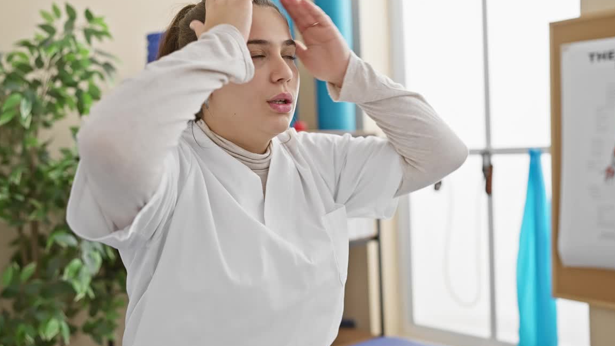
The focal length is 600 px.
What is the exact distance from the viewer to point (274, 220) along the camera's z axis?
1046mm

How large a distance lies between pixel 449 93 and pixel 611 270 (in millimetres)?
1263

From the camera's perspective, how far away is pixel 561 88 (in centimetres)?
229

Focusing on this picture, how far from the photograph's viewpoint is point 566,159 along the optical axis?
90.1 inches

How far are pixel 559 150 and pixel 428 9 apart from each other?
1245 millimetres

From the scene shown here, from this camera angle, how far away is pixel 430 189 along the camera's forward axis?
10.6 ft

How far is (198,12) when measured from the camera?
1080mm

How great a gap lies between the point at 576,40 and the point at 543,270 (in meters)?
0.95

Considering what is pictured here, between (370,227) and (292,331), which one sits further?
(370,227)

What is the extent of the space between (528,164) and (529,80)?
394 millimetres

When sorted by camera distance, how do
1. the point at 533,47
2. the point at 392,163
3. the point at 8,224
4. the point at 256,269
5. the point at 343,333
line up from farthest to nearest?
the point at 343,333
the point at 533,47
the point at 8,224
the point at 392,163
the point at 256,269

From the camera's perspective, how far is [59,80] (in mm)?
2211

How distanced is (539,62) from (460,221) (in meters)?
0.88

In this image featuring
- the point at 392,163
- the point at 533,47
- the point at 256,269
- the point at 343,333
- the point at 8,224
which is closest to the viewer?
the point at 256,269

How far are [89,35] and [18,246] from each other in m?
0.84

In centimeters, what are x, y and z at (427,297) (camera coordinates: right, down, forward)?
(67, 69, 331)

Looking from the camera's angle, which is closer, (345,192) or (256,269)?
(256,269)

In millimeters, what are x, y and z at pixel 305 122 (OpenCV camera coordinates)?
(-11, -288, 3440)

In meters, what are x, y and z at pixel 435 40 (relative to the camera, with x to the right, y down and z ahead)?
(0.69, -0.71, 3.20)

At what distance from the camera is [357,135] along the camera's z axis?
295 cm

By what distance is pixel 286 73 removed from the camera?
1017 millimetres

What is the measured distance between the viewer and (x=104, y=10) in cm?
248

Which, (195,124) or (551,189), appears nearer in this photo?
(195,124)
